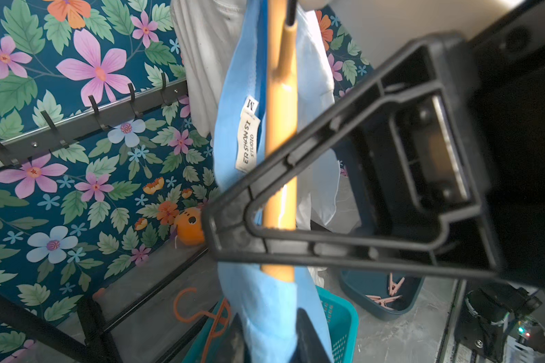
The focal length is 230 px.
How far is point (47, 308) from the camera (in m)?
0.549
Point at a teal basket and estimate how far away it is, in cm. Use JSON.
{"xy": [338, 309], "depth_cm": 45.2}
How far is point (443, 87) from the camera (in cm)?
6.3
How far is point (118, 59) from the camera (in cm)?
48.3
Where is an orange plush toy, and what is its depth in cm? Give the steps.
Location: (187, 225)
Opposite edges: (185, 209), (190, 245)
Size in the image = √((190 − 185)² + (245 − 209)²) = 36 px
Physical size ≈ 10.1 cm
Distance from the camera = focal length × physical size / size in the image = 230 × 10.1 / 36 = 64.5 cm
